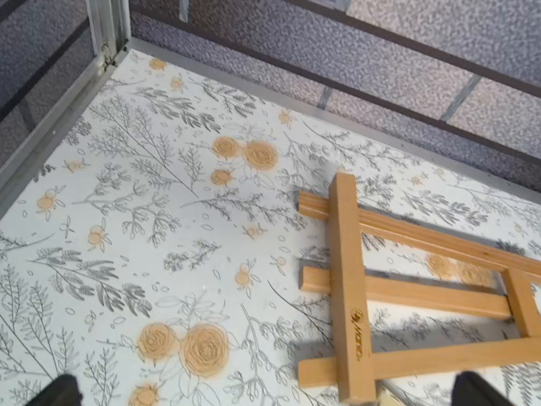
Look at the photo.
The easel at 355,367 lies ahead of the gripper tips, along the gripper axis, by 13 centimeters.
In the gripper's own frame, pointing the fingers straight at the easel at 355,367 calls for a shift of 7 centimeters to the right and 16 centimeters down.
